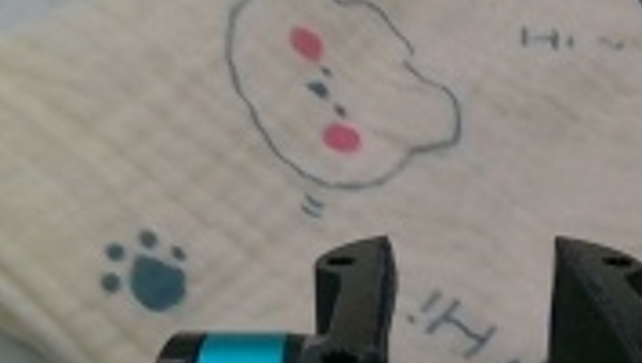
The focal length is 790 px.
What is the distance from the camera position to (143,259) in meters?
0.141

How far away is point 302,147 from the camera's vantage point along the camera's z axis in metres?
0.174

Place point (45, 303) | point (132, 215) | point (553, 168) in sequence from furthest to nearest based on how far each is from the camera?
point (553, 168), point (132, 215), point (45, 303)

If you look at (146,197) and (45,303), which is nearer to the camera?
(45,303)

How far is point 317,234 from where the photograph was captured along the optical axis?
15.7cm

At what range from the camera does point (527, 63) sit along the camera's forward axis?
19.8 cm

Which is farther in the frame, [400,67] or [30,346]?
[400,67]

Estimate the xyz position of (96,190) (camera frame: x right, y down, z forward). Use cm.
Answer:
(-4.2, 0.2, 15.2)

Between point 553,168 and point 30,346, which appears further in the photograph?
point 553,168

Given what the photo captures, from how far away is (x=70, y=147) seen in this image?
16.0cm

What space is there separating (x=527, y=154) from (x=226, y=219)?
0.071 metres

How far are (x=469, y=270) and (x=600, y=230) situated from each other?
0.104 feet

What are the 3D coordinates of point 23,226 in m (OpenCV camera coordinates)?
(-0.049, 0.008, 0.135)

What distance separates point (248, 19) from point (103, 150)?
0.171 ft

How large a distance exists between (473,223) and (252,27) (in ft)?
0.236

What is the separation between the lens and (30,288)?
123mm

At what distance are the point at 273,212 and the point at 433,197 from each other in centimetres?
3.4

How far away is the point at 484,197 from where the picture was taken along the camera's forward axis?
169mm

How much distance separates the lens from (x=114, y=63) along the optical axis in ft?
0.590

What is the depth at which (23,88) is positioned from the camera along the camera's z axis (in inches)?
6.67

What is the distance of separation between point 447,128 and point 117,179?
7.4 cm

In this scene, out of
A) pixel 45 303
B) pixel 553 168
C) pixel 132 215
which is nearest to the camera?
pixel 45 303

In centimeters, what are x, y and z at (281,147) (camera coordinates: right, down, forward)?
(-0.8, -0.7, 17.3)
